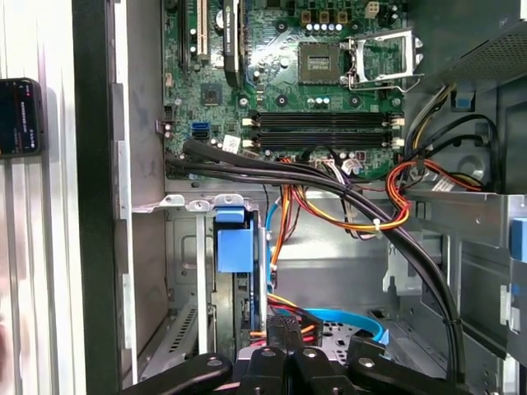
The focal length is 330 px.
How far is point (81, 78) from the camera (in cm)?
17.5
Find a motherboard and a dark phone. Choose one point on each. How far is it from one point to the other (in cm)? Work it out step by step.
Motherboard: pixel (289, 82), depth ≈ 33.2 cm
Dark phone: pixel (17, 116), depth ≈ 33.1 cm
Difference in the image plane ≈ 28.1 cm
Depth difference = 33.2 - 33.1 = 0.1 cm
Straight-line distance = sqrt(difference in the image plane^2 + depth difference^2) = sqrt(28.1^2 + 0.1^2) = 28.1 cm
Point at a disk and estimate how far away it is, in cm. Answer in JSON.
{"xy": [234, 240], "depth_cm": 19.7}
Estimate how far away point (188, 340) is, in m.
0.264
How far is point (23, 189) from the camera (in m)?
0.348
